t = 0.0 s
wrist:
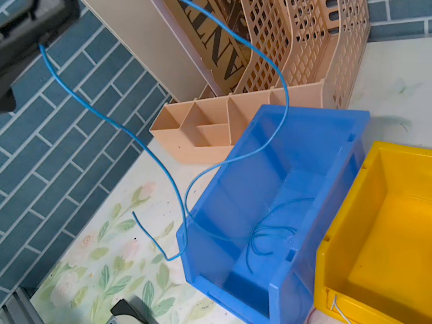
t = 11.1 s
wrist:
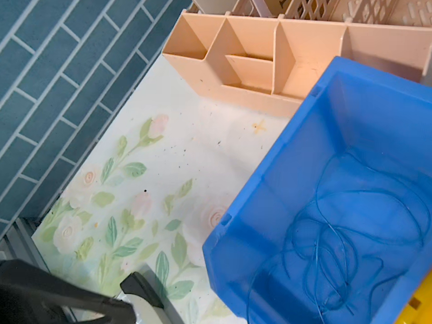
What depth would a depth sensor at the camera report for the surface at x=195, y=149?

around 475 mm

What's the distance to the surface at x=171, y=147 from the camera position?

around 502 mm

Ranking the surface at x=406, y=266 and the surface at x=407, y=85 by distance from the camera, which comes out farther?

the surface at x=406, y=266

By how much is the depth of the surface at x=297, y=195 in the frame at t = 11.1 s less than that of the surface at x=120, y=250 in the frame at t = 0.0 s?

254 mm

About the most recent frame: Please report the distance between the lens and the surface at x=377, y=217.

around 307 mm

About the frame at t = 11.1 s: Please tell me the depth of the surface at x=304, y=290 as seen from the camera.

around 311 mm

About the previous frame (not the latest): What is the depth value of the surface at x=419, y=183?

around 323 mm

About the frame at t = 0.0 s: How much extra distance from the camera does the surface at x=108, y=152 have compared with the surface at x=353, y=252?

around 447 mm

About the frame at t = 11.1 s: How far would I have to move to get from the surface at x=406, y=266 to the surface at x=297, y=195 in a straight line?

around 125 mm

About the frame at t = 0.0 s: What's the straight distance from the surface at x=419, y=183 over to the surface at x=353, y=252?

around 103 mm

